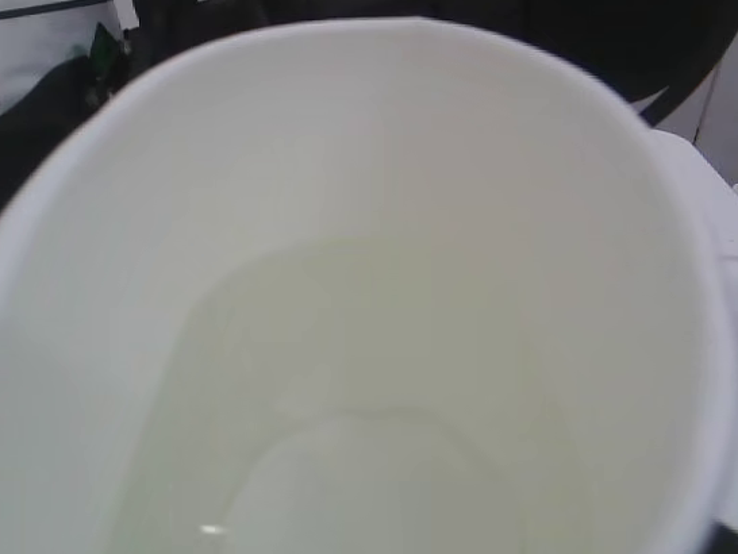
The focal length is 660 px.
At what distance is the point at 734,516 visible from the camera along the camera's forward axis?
236 mm

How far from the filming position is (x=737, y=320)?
339mm

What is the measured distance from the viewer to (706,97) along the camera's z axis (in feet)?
6.11

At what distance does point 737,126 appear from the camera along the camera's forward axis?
189.6 centimetres

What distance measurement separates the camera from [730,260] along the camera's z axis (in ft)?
1.28
